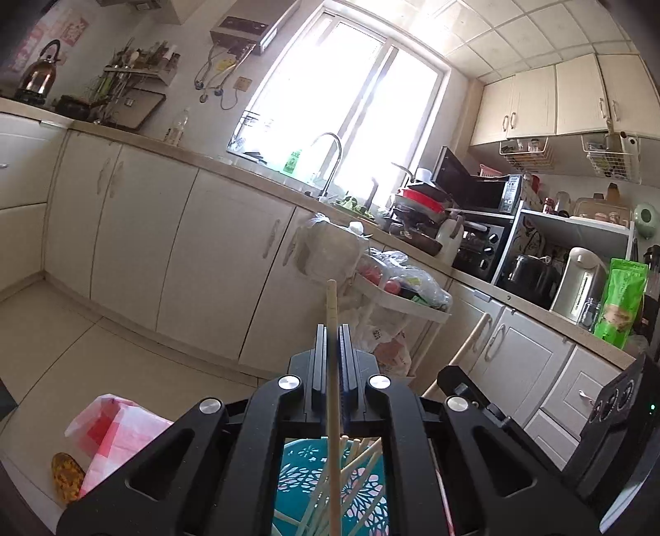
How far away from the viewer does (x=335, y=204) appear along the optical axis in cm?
102.0

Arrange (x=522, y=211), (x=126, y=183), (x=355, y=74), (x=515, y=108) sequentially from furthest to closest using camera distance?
(x=355, y=74)
(x=515, y=108)
(x=522, y=211)
(x=126, y=183)

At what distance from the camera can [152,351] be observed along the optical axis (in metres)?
0.82

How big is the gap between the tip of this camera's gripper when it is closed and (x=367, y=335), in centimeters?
65.9

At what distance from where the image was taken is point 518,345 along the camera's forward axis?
2.073 feet

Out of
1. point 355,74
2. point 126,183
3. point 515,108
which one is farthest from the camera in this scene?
point 355,74

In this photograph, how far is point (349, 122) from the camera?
1398 millimetres

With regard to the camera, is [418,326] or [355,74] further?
[355,74]

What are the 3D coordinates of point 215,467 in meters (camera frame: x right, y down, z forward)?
(-0.031, 0.055, 0.048)

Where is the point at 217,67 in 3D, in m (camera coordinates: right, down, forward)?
(-0.634, -1.151, 1.011)

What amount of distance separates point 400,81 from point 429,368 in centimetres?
181.2

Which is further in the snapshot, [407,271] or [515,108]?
[515,108]

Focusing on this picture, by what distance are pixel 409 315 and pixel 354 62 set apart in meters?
1.65

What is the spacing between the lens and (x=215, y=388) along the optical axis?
2.745 feet

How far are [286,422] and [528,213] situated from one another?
1.30 metres

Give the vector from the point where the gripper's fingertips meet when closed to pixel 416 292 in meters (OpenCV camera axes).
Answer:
(0.264, 0.038, 0.597)

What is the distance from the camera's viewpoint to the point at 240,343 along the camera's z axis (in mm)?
929

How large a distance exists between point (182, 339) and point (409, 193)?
122.6 centimetres

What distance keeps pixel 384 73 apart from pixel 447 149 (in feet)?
2.50

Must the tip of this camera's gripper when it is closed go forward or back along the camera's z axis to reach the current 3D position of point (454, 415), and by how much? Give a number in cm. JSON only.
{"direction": "back", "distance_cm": 7.1}

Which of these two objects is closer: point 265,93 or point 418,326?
point 418,326

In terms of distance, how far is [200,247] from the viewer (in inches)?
31.73

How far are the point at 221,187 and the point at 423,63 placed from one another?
179.9cm

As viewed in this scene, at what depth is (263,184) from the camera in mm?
802

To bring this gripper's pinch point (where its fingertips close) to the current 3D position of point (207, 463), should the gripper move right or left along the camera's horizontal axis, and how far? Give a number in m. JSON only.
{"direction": "left", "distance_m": 0.031}

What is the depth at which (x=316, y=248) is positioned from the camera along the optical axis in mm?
780

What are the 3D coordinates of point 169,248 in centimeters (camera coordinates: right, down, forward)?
(-56.6, -7.2, 78.0)
